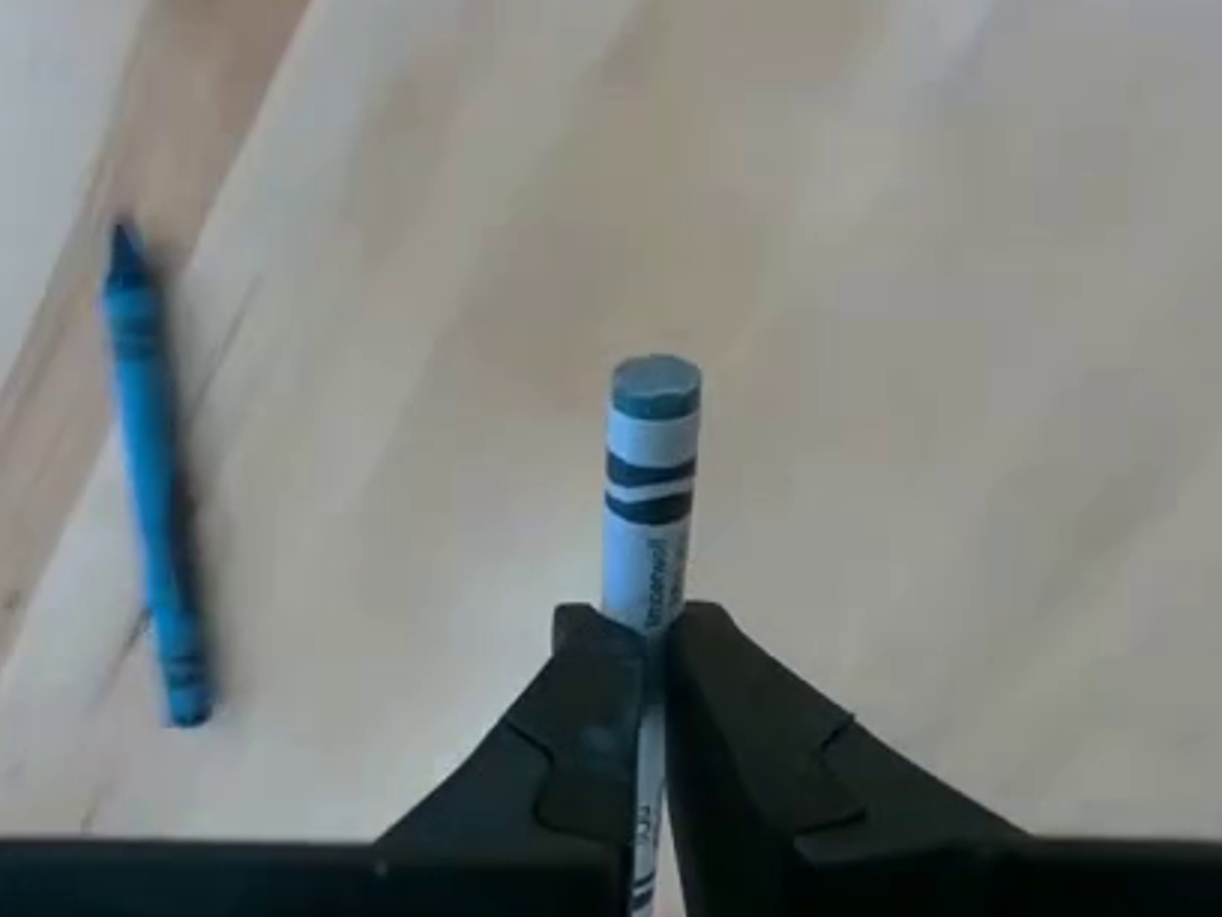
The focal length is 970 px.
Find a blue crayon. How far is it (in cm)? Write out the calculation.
Location: (130, 301)
Endpoints: (119, 225), (191, 723)
Size in pixels = sqrt((191 - 119)^2 + (723 - 225)^2) = 503 px
Actual size: about 9.2 cm
Distance from the camera = focal length * actual size / size in pixels = 970 * 9.2 / 503 = 17.7 cm
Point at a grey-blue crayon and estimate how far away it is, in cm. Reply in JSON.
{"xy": [645, 451], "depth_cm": 9.1}
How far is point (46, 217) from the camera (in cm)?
16.6
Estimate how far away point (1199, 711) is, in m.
0.173
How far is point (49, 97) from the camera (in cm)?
16.0
